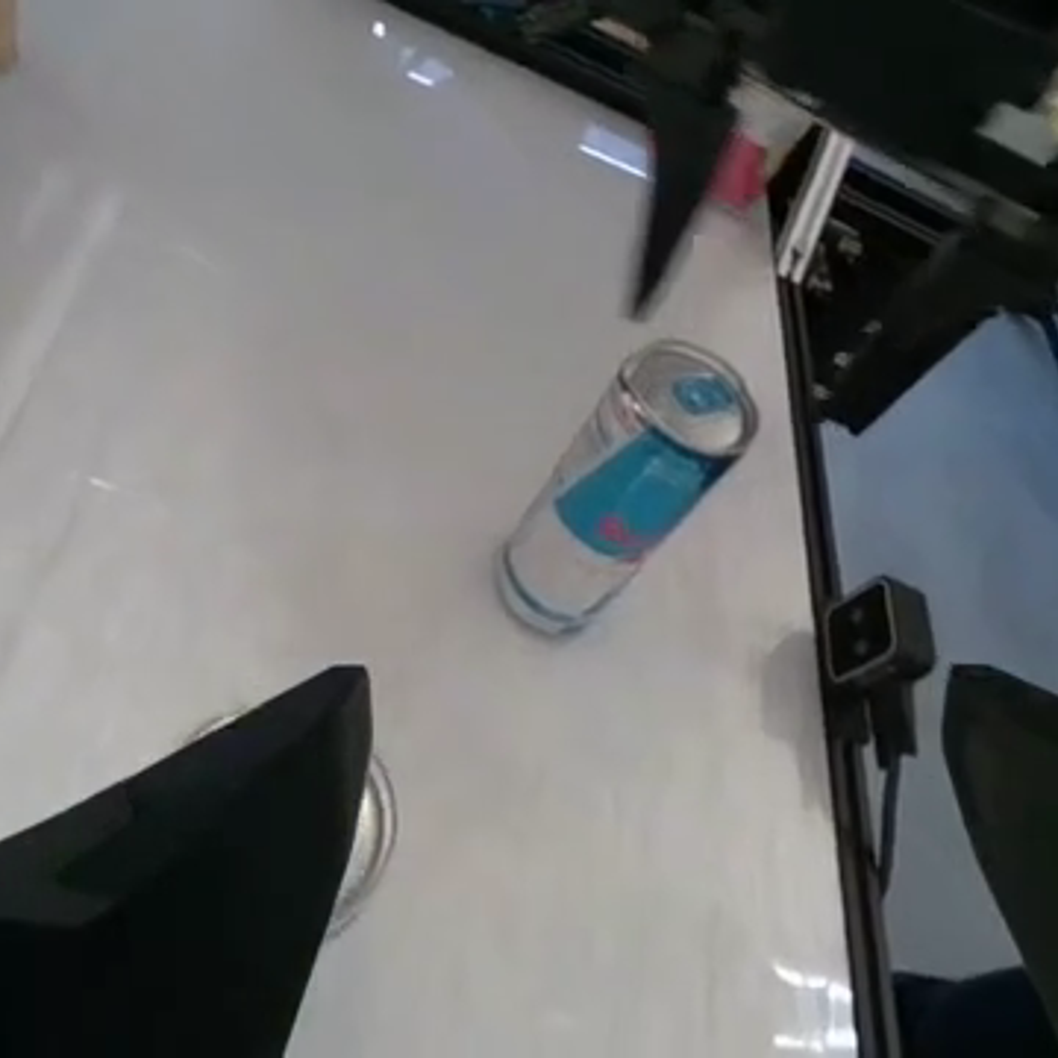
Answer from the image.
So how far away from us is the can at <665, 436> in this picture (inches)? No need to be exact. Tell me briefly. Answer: The can at <665, 436> is at a depth of 13 in.
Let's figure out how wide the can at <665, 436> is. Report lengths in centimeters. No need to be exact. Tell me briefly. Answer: Side to side, the width of the can at <665, 436> is about 5 cm.
